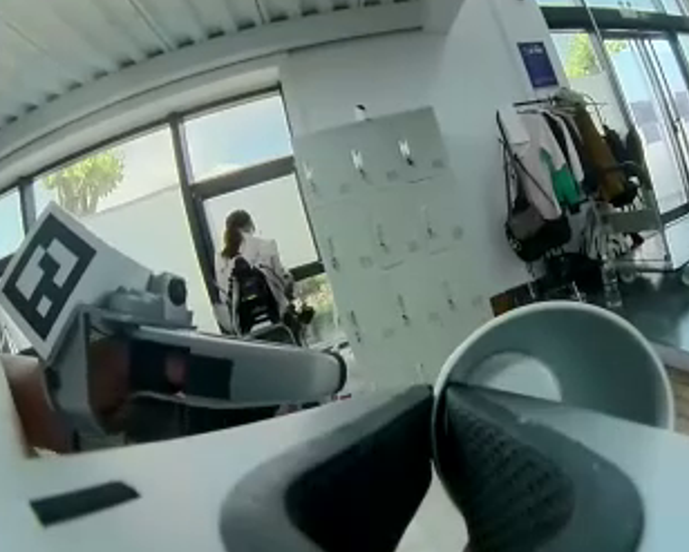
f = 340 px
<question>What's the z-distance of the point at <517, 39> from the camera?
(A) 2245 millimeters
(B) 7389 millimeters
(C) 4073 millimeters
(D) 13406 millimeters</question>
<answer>(A)</answer>
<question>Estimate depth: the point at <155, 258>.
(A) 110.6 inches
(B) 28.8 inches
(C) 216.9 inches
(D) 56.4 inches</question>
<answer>(A)</answer>
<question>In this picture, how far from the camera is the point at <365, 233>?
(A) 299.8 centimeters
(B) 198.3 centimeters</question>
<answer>(B)</answer>
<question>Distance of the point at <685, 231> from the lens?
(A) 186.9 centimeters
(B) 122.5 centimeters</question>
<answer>(A)</answer>
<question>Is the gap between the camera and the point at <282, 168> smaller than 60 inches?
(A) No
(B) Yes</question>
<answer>(A)</answer>
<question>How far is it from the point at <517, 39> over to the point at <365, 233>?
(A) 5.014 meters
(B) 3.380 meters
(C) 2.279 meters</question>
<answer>(C)</answer>
